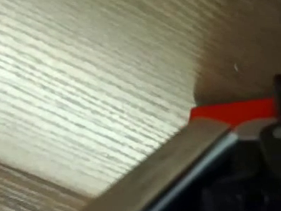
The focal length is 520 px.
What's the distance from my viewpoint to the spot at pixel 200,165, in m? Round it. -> Somewhere near 0.11 meters.
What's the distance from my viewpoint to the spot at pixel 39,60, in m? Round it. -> Somewhere near 0.21 meters.
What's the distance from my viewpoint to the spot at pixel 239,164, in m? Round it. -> Somewhere near 0.12 meters.
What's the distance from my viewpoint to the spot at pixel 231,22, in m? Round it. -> Somewhere near 0.19 meters.
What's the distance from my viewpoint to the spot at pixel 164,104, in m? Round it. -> Somewhere near 0.22 meters.
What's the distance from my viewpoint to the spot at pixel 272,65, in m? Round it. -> Somewhere near 0.20 meters.
